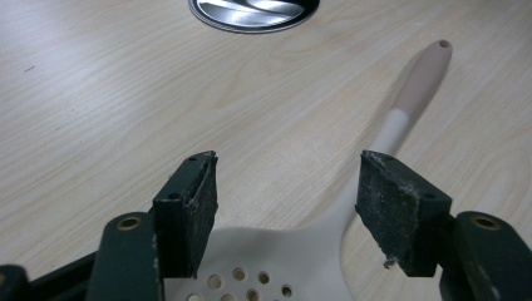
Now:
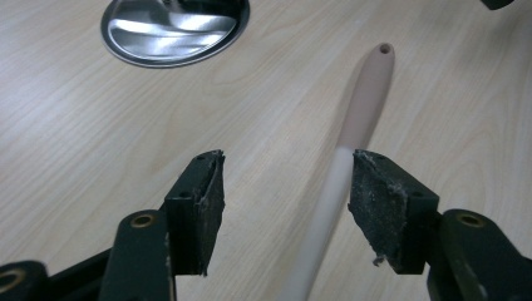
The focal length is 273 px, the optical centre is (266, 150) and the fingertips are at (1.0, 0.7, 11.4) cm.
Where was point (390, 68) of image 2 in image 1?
[447, 61]
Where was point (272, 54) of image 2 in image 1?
[336, 37]
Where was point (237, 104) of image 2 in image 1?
[300, 69]
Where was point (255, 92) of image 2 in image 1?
[316, 62]
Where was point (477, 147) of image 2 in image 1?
[526, 137]
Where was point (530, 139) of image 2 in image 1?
out of view
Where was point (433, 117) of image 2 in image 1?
[483, 107]
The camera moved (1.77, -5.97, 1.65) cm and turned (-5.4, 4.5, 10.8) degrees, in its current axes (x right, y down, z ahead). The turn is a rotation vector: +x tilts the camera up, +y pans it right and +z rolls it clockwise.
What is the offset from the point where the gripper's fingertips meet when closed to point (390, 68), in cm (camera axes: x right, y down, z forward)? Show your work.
Match in image 1: (447, 61)
Lens distortion: small
Corrected for the turn = (447, 61) rotated by (5.4, -4.5, -10.8) degrees = (403, 6)
Parallax in y = 6 - 68 = -62 px
Pixels from centre = 6 - 150 = -144 px
Depth = (focal length · move down - pixels from centre · move ahead) / parallax = (273 · (-5.97) - (-144) · 1.65) / (-62) = (-1629.81 - (-237.6)) / (-62) = -1392.21 / (-62) = 22.5 cm
Right of the camera = (x - centre x) · depth / focal length = (390 - 266) · 22.5 / 273 = 10.2 cm
Down from the camera = (y - centre y) · depth / focal length = (68 - 150) · 22.5 / 273 = -6.8 cm
From the fingertips = (right, down, depth) - fingertips = (10.2, -6.8, 22.5) - (1.0, 0.7, 11.4) = (9.2, -7.5, 11.1) cm
Would closing now pinch that exact spot? no
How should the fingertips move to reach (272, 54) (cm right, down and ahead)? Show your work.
Match in image 1: (336, 37)
Lens distortion: small
Corrected for the turn = (336, 37) rotated by (5.4, -4.5, -10.8) degrees = (291, -2)
Parallax in y = -2 - 54 = -56 px
Pixels from centre = -2 - 150 = -152 px
Depth = (focal length · move down - pixels from centre · move ahead) / parallax = (273 · (-5.97) - (-152) · 1.65) / (-56) = (-1629.81 - (-250.8)) / (-56) = -1379.01 / (-56) = 24.6 cm
Right of the camera = (x - centre x) · depth / focal length = (272 - 266) · 24.6 / 273 = 0.5 cm
Down from the camera = (y - centre y) · depth / focal length = (54 - 150) · 24.6 / 273 = -8.7 cm
From the fingertips = (right, down, depth) - fingertips = (0.5, -8.7, 24.6) - (1.0, 0.7, 11.4) = (-0.5, -9.4, 13.2) cm
Would closing now pinch that exact spot? no
